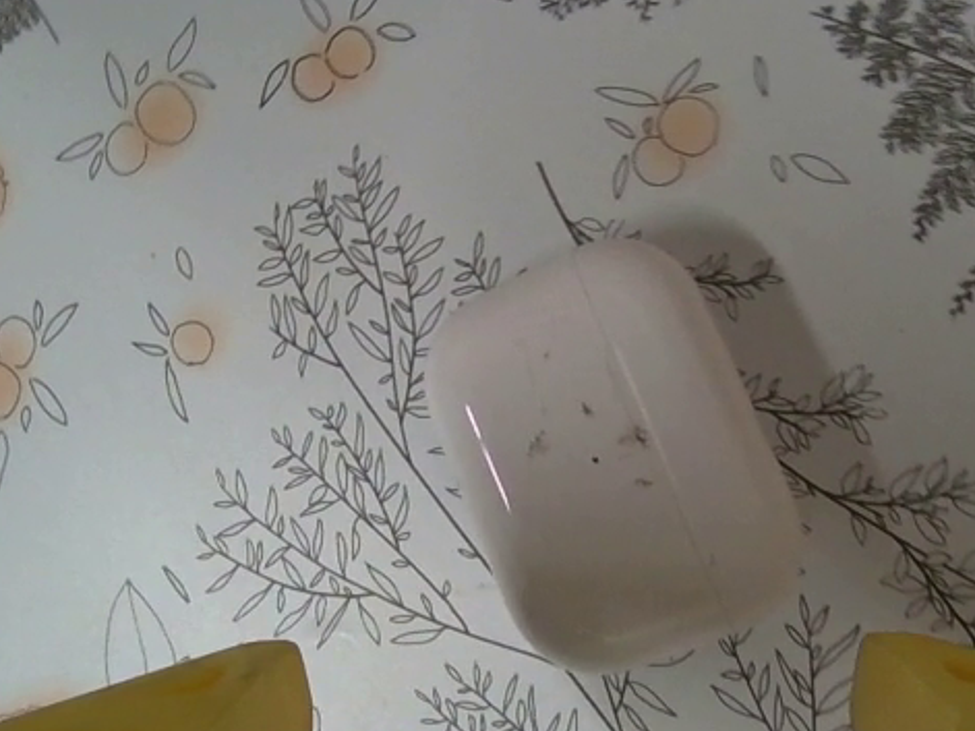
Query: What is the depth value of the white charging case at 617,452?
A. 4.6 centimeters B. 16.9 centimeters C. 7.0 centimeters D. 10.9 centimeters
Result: D.
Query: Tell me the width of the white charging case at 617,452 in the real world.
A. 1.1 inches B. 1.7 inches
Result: B.
